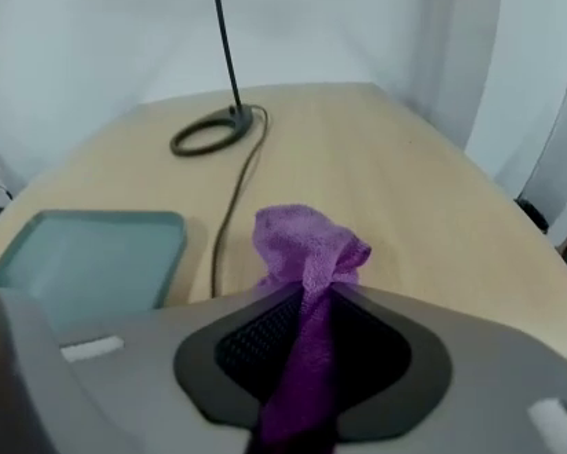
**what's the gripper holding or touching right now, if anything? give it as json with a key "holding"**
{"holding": "purple cloth"}

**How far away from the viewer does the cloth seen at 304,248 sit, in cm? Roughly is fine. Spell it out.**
eleven centimetres

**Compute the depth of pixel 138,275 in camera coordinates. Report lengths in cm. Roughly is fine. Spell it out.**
nineteen centimetres

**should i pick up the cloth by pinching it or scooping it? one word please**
pinching

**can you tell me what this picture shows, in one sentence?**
a gripper is holding a purple cloth over a light wooden table that has a teal tray on the left and a black ring-shaped stand with a cable further back.

